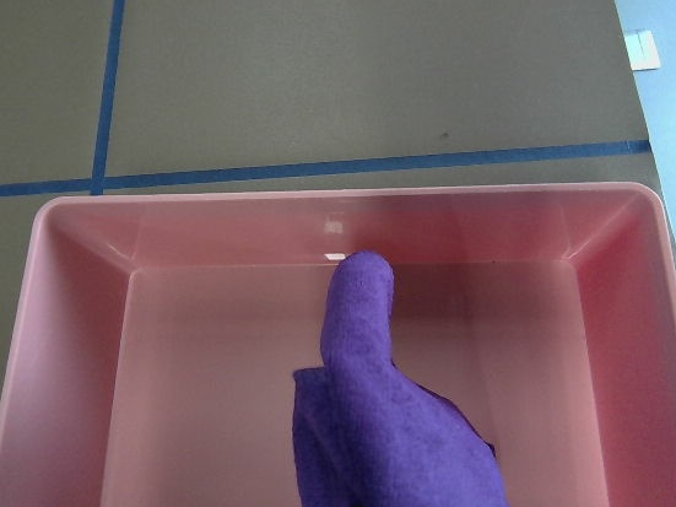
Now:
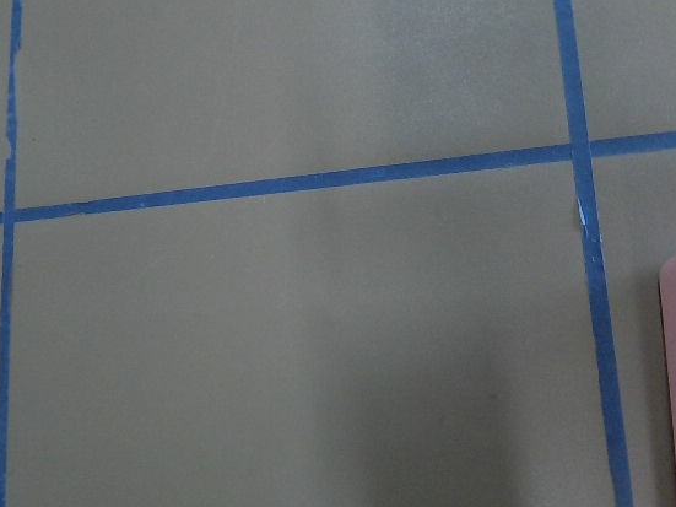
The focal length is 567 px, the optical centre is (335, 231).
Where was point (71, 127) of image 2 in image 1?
out of view
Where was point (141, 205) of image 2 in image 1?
out of view
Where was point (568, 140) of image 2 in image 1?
[90, 176]
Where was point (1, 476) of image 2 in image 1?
out of view
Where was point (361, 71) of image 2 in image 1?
out of view
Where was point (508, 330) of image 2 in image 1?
[10, 322]
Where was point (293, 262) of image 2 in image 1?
out of view
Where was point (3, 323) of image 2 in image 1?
out of view
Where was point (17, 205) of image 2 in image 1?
out of view
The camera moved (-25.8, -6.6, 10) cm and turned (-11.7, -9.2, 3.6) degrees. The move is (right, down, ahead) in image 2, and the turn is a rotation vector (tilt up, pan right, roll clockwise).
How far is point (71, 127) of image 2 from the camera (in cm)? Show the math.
In image 1: out of view, so can't triangulate
Depth ≈ 42.4 cm
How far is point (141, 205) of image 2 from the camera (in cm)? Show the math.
In image 1: out of view, so can't triangulate
Depth ≈ 40.0 cm
